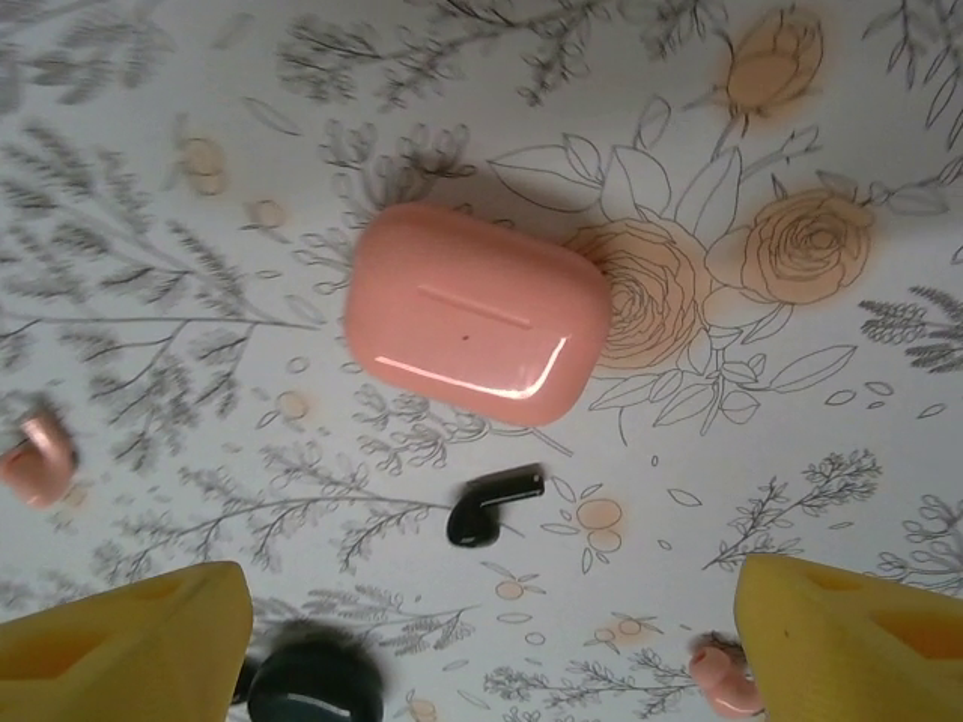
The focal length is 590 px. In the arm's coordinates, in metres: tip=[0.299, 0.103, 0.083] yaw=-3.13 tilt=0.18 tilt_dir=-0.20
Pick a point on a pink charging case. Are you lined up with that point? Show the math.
Pink charging case: pixel (479, 316)
Spot straight below the gripper: (526, 431)
Gap right in the picture: about -0.011 m
Gap up in the picture: about 0.029 m
Picture right, in the arm's axes = (cos(yaw), sin(yaw)) = (cos(-3.13), sin(-3.13)) = (-1.000, -0.012)
Picture up, in the arm's axes = (-sin(yaw), cos(yaw)) = (0.012, -1.000)
Move = gap right * picture right + gap up * picture up = -0.011 * (-1.000, -0.012) + 0.029 * (0.012, -1.000) = (0.011, -0.029) m
Target = tip + move = (0.299, 0.103) + (0.011, -0.029) = (0.310, 0.074) m
Distance to move = sqrt(0.011^2 + (-0.029)^2) = 0.031 m
Lined up (within 0.02 m)? 0.031 >= 0.02, so no
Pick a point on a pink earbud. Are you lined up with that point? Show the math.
Pink earbud: pixel (38, 467)
Spot straight below the gripper: (526, 431)
Gap right in the picture: about -0.160 m
Gap up in the picture: about -0.033 m
Picture right, in the arm's axes = (cos(yaw), sin(yaw)) = (cos(-3.13), sin(-3.13)) = (-1.000, -0.012)
Picture up, in the arm's axes = (-sin(yaw), cos(yaw)) = (0.012, -1.000)
Move = gap right * picture right + gap up * picture up = -0.160 * (-1.000, -0.012) + (-0.033) * (0.012, -1.000) = (0.160, 0.035) m
Target = tip + move = (0.299, 0.103) + (0.160, 0.035) = (0.459, 0.138) m
Distance to move = sqrt(0.160^2 + 0.035^2) = 0.164 m
Lined up (within 0.02 m)? 0.164 >= 0.02, so no
